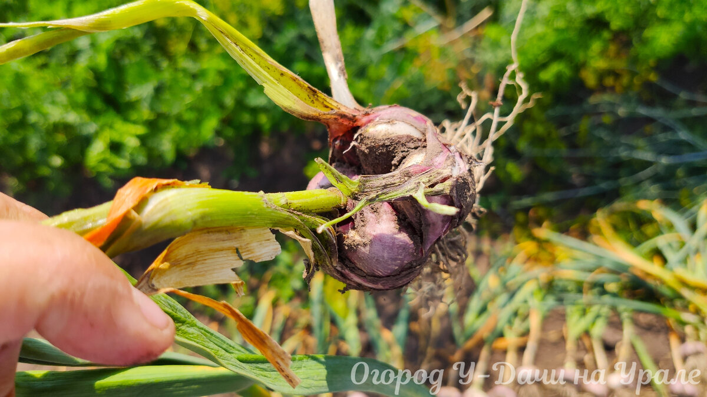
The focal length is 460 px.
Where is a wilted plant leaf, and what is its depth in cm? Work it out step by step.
Pixel: (208, 257)
Opposite edges: (138, 280), (273, 238)
Size in pixels = √((273 - 138)² + (280 - 238)²) = 141 px
Real size ≈ 3.8 cm
Distance from the camera = focal length · real size / size in pixels = 460 · 3.8 / 141 = 12.4 cm
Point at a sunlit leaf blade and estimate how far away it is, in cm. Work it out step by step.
Pixel: (265, 372)
Opposite edges: (123, 270), (428, 396)
Size in pixels = √((428 - 123)² + (396 - 270)²) = 330 px
Real size ≈ 10.1 cm
Distance from the camera = focal length · real size / size in pixels = 460 · 10.1 / 330 = 14.1 cm
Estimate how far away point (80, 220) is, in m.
0.102
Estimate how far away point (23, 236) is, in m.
0.089
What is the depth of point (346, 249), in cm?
14.2
